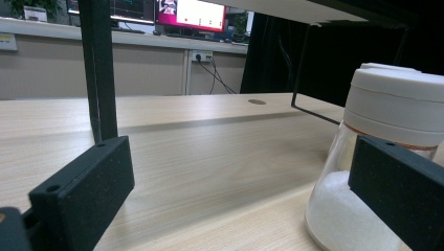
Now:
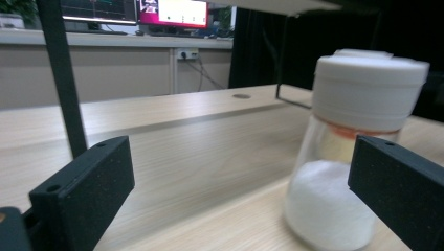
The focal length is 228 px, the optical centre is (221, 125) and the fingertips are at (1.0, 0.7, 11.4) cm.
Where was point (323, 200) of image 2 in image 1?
[350, 210]
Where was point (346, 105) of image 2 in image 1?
[377, 115]
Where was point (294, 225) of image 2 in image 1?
[316, 233]
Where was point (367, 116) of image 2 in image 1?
[400, 130]
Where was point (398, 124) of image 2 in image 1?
[434, 141]
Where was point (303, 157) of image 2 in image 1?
[330, 166]
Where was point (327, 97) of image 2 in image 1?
[359, 107]
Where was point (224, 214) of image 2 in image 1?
[244, 217]
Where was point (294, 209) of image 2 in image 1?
[318, 218]
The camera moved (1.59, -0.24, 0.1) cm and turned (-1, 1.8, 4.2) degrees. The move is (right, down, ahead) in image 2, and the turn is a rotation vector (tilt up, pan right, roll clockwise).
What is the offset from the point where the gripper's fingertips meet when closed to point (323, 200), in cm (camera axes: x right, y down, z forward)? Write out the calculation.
In image 1: (350, 210)
Lens distortion: small
With the camera's turn undone = (350, 210) rotated by (1, -1.8, -4.2) degrees = (346, 195)
Shift in x = 346 - 323 = 23 px
Pixels from centre = 346 - 221 = 125 px
Depth = (focal length × move right - pixels from centre × move ahead) / shift = (228 × 1.59 - 125 × 0.1) / 23 = (362.52 - 12.5) / 23 = 350.02 / 23 = 15.2 cm
Right of the camera = (x - centre x) × depth / focal length = (323 - 221) × 15.2 / 228 = 6.8 cm
Down from the camera = (y - centre y) × depth / focal length = (200 - 125) × 15.2 / 228 = 5.0 cm
From the fingertips = (right, down, depth) - fingertips = (6.8, 5.0, 15.2) - (1.0, 0.7, 11.4) = (5.8, 4.3, 3.8) cm
Would closing now pinch that exact spot? no
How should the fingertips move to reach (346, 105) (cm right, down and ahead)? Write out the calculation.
In image 1: (377, 115)
Lens distortion: small, but the shift is too small to rely on once the turn is undone
Depth ≈ 13.4 cm
Right of the camera = (x - centre x) × depth / focal length = (346 - 221) × 13.4 / 228 = 7.3 cm
Down from the camera = (y - centre y) × depth / focal length = (105 - 125) × 13.4 / 228 = -1.2 cm
From the fingertips = (right, down, depth) - fingertips = (7.3, -1.2, 13.4) - (1.0, 0.7, 11.4) = (6.3, -1.9, 2.0) cm
Would closing now pinch that exact spot? no
